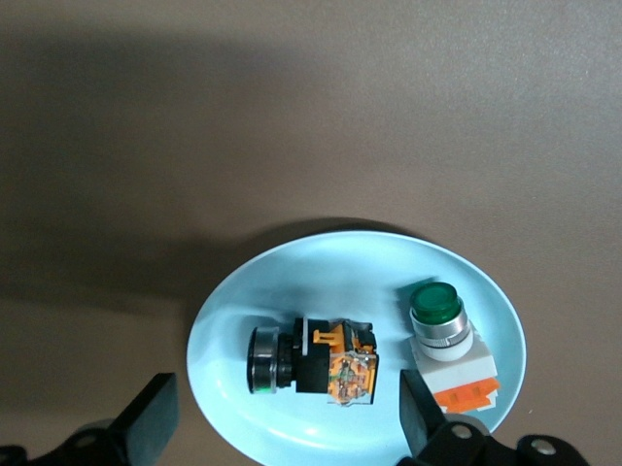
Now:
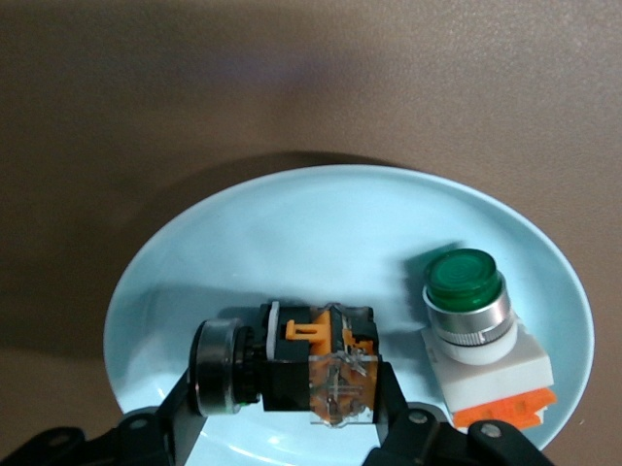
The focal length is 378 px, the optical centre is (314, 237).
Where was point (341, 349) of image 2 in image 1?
[351, 349]
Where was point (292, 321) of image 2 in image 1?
[317, 331]
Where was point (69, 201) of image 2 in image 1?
[164, 244]
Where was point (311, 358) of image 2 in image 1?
[331, 356]
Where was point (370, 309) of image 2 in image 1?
[370, 324]
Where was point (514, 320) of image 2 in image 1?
[470, 331]
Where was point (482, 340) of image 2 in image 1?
[448, 343]
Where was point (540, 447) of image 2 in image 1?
[494, 424]
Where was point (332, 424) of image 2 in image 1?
[342, 404]
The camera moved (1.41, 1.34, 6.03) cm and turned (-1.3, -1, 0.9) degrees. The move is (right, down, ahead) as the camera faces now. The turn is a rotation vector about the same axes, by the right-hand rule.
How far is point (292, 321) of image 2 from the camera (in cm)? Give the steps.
In image 1: (317, 331)
Lens distortion: small
With the camera's turn undone = (317, 331) rotated by (1.3, 1, -0.9) degrees = (325, 322)
Disparity in x = 325 − 292 = 33 px
Pixels from centre = 325 − 314 = 11 px
Depth = (focal length × move right − pixels from centre × move ahead) ÷ disparity = (378 × 1.41 − 11 × 6.03) ÷ 33 = (532.98 − 66.33) ÷ 33 = 466.65 ÷ 33 = 14.1 cm
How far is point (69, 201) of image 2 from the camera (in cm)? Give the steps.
In image 1: (164, 244)
Lens distortion: small
With the camera's turn undone = (164, 244) rotated by (1.3, 1, -0.9) degrees = (172, 238)
Disparity in x = 172 − 69 = 103 px
Pixels from centre = 172 − 314 = -142 px
Depth = (focal length × move right − pixels from centre × move ahead) ÷ disparity = (378 × 1.41 − (-142) × 6.03) ÷ 103 = (532.98 − (-856.26)) ÷ 103 = 1389.24 ÷ 103 = 13.5 cm
